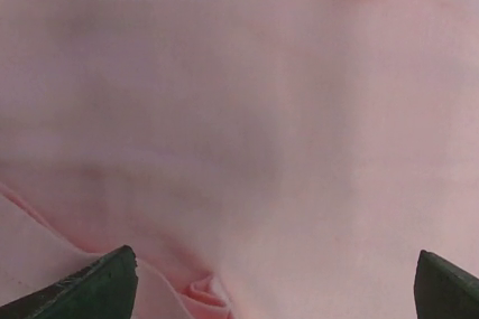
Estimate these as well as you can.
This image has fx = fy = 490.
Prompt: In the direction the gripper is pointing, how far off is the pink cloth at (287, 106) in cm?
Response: Roughly 6.2 centimetres.

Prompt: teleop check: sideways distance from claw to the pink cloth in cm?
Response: Right 0.5 centimetres.

